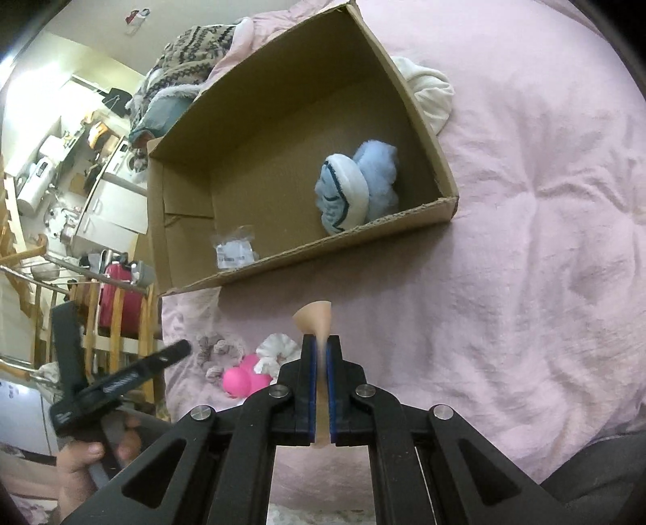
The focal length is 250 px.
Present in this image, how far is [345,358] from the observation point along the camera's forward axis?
18.8 cm

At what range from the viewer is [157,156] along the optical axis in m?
0.24

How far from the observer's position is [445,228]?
0.17m

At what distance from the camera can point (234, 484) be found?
38mm

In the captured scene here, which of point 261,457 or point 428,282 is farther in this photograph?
point 428,282

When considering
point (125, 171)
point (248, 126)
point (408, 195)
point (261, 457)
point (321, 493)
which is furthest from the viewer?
point (125, 171)

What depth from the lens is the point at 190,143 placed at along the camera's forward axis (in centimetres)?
24.1

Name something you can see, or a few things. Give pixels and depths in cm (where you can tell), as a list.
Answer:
- cardboard box [440,162]: 10.0 cm
- peach sponge [316,321]: 12.0 cm
- pink bed [545,242]

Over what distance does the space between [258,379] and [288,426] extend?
0.16 m

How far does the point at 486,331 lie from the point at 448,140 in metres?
0.18

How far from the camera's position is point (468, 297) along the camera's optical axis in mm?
142

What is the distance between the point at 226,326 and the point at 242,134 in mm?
238

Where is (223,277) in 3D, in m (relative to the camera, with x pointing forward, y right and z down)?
(0.189, -0.079, -0.002)

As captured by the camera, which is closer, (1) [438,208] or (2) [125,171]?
(1) [438,208]

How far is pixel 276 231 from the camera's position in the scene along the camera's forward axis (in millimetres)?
264

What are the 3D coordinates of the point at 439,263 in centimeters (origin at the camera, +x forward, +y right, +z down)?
(16.3, 8.4, -1.2)

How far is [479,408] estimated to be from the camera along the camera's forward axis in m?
0.11

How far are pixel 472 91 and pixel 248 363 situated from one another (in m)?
0.38
